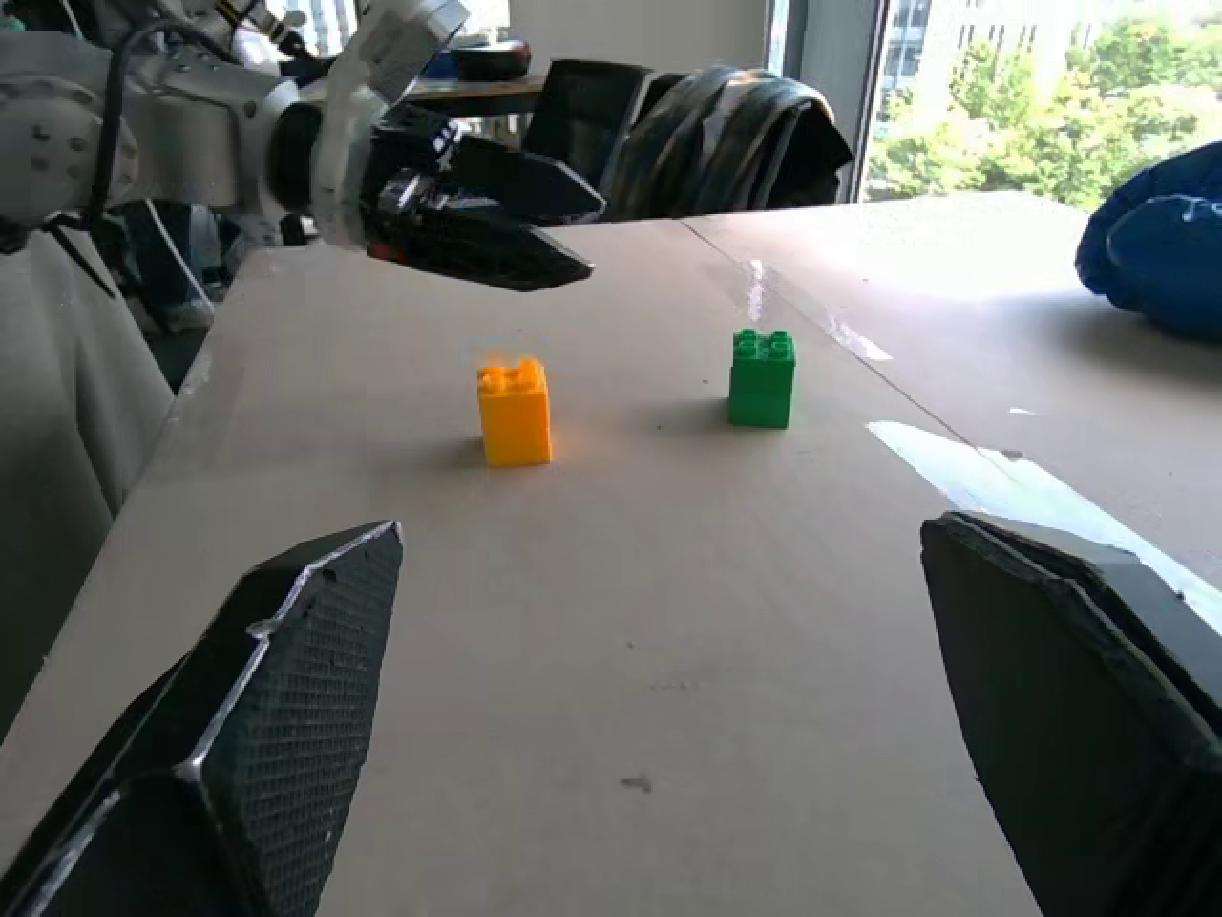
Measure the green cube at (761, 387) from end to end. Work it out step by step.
Real size ~ 4.6 cm
Opposite edges: (758, 426), (766, 335)
Apparent size = sqrt((766 - 758)**2 + (426 - 335)**2) = 91 px
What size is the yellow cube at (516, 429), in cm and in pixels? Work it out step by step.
Real size ~ 4.6 cm
Opposite edges: (510, 367), (520, 466)
Apparent size = sqrt((520 - 510)**2 + (466 - 367)**2) = 100 px
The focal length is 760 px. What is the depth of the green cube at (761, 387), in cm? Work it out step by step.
Distance from the camera = focal length * real size / apparent size = 760 * 4.6 / 91 = 38.4 cm
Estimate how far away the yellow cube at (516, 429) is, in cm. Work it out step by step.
Distance from the camera = focal length * real size / apparent size = 760 * 4.6 / 100 = 35.0 cm
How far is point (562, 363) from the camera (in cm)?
45.4
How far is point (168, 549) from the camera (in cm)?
31.5
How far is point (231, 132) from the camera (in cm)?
32.1
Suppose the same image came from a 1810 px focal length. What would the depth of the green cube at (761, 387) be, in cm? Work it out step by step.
Distance from the camera = focal length * real size / apparent size = 1810 * 4.6 / 91 = 91.5 cm
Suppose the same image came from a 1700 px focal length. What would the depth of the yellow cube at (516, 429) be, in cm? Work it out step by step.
Distance from the camera = focal length * real size / apparent size = 1700 * 4.6 / 100 = 78.2 cm
